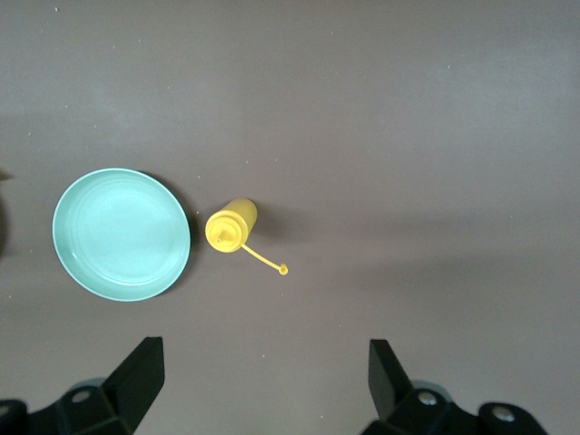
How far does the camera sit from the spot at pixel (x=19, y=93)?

0.492 m.

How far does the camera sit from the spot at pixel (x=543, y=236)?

0.540 m.

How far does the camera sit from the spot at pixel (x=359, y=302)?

0.556 m.

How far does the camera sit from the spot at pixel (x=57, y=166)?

0.511 m.

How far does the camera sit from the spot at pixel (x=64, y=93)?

0.493 m.

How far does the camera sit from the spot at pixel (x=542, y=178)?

0.523 m.

